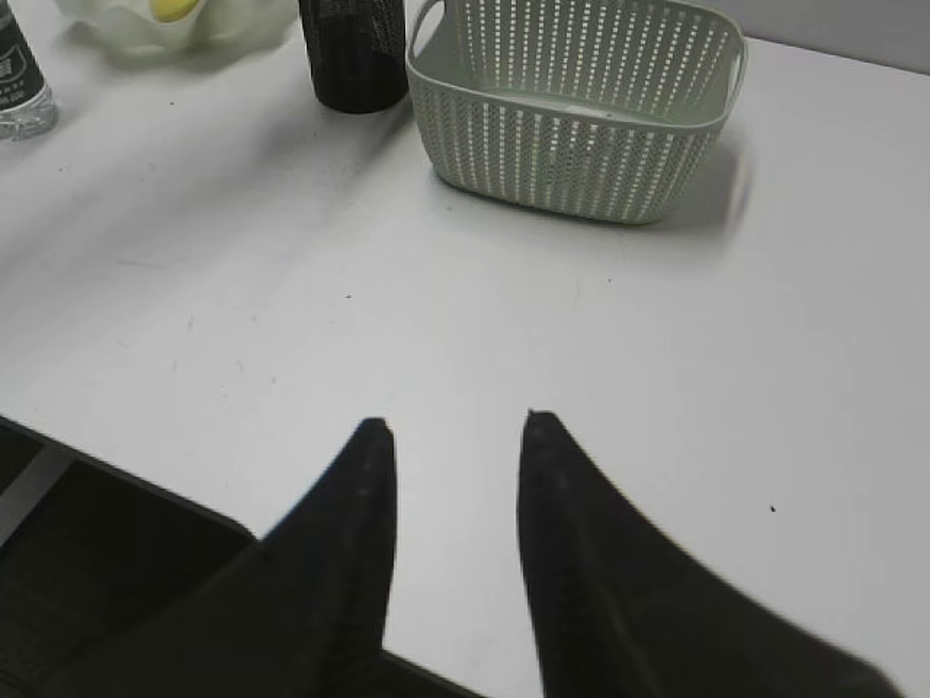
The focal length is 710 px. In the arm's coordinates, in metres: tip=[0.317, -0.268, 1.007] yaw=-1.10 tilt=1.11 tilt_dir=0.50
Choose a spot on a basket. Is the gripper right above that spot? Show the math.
Basket: pixel (579, 140)
Going straight down, the gripper lands: below the picture
Error right in the picture ≈ 0.067 m
Error up in the picture ≈ 0.291 m
Picture right, in the arm's axes = (cos(yaw), sin(yaw)) = (cos(-1.10), sin(-1.10)) = (0.454, -0.891)
Picture up, in the arm's axes = (-sin(yaw), cos(yaw)) = (0.891, 0.454)
Move = error right * picture right + error up * picture up = 0.067 * (0.454, -0.891) + 0.291 * (0.891, 0.454) = (0.290, 0.072) m
Target = tip + move = (0.317, -0.268) + (0.290, 0.072) = (0.607, -0.196) m
Length of the move = sqrt(0.290^2 + 0.072^2) = 0.299 m
Lined up (within 0.02 m)? 0.299 >= 0.02, so no
